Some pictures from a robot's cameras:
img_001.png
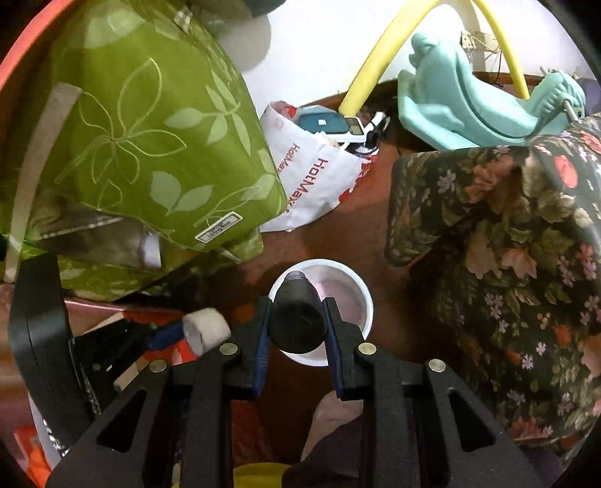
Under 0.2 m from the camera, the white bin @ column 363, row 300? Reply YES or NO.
NO
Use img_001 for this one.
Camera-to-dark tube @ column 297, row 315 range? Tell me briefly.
About 0.10 m from the camera.
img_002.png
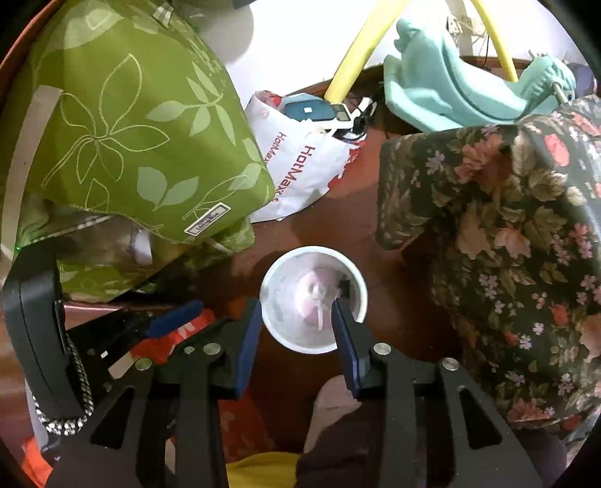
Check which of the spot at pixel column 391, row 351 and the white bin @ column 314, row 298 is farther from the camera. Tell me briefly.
Farther: the white bin @ column 314, row 298
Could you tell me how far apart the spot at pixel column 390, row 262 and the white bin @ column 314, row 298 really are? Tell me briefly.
approx 0.21 m
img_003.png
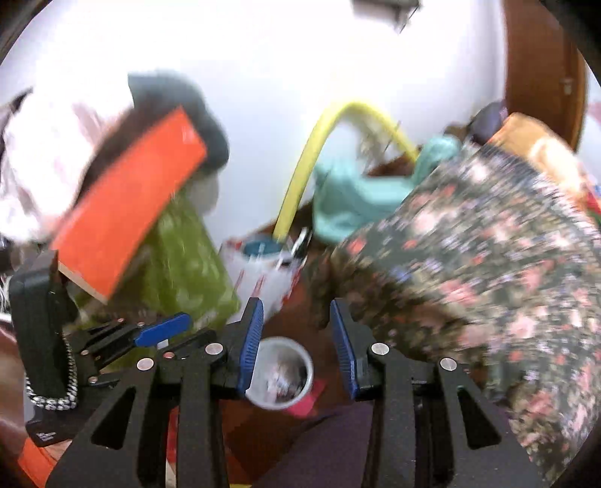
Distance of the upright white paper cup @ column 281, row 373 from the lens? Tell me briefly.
I'd say 0.66 m.
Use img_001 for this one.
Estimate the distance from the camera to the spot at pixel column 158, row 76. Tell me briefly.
Roughly 0.09 m.
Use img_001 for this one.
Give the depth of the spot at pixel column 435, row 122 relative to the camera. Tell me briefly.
Around 0.47 m.
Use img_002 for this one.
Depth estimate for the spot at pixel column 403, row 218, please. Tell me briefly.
0.25 m.
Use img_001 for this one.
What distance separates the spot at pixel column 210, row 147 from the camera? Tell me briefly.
0.16 m or so.
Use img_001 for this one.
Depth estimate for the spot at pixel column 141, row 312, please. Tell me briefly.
About 0.42 m.
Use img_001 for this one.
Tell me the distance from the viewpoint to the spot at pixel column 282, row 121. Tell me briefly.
Approximately 0.41 m.
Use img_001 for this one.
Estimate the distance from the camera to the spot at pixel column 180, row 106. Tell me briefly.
It's roughly 0.12 m from the lens.
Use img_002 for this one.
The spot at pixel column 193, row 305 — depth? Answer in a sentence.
The camera is 0.18 m from the spot at pixel column 193, row 305.
